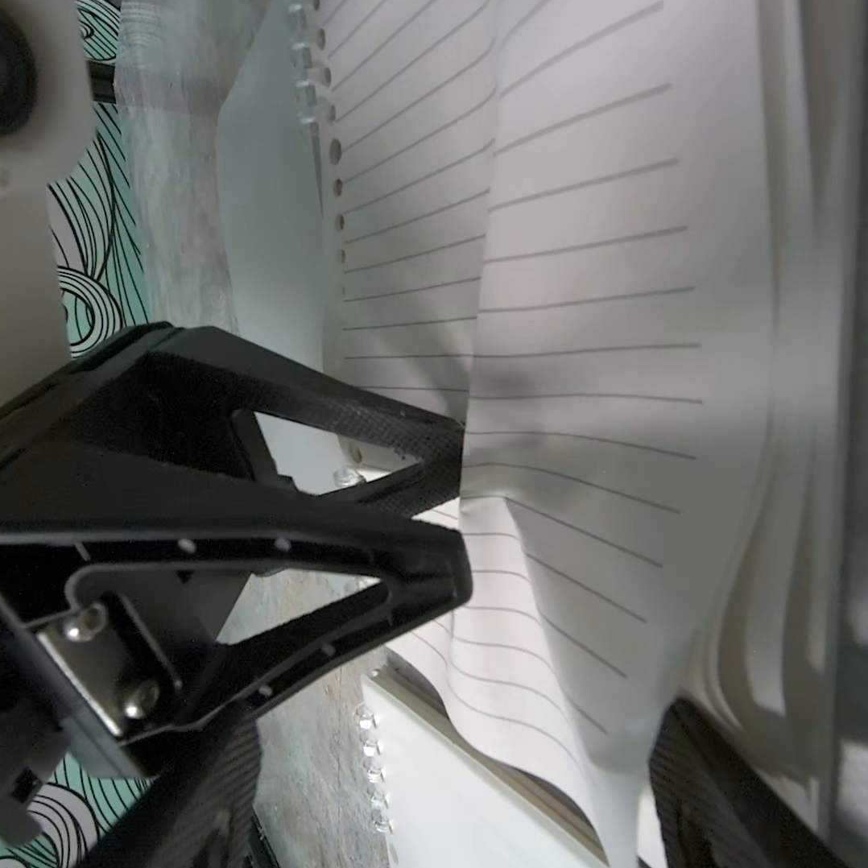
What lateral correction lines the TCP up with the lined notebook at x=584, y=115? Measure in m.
Roughly 0.023m to the right.
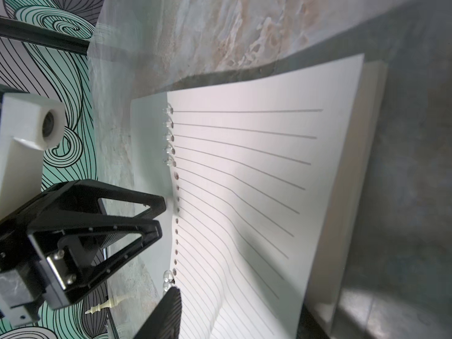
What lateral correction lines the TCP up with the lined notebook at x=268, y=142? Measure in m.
Roughly 0.020m to the right.
